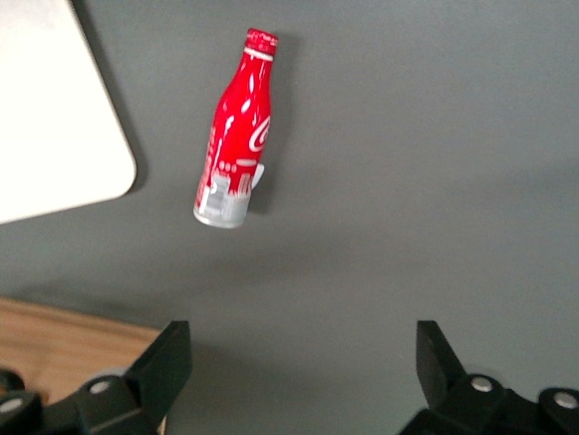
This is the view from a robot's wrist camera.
fingertip line-up move for the bottle at 242,115 ... Left by 6.3cm, up by 10.0cm
remaining end effector advance to the bottle at 242,115 ... 20.0cm
